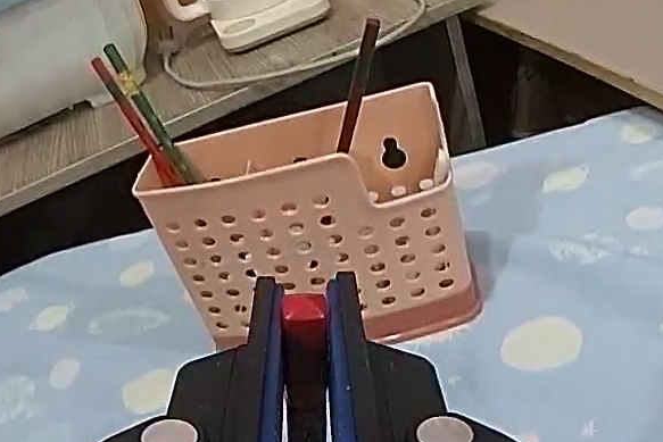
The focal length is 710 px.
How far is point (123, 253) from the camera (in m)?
0.635
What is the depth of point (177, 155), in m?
0.454
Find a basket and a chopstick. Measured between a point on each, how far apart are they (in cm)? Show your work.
Basket: pixel (287, 206), depth ≈ 40.1 cm
Chopstick: pixel (116, 93), depth ≈ 45.1 cm
Offset across the image ≈ 13.2 cm
Depth offset = 45.1 - 40.1 = 5.0 cm
Total distance = sqrt(offset across the image^2 + depth offset^2) = sqrt(13.2^2 + 5.0^2) = 14.1 cm
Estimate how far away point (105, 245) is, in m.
0.660
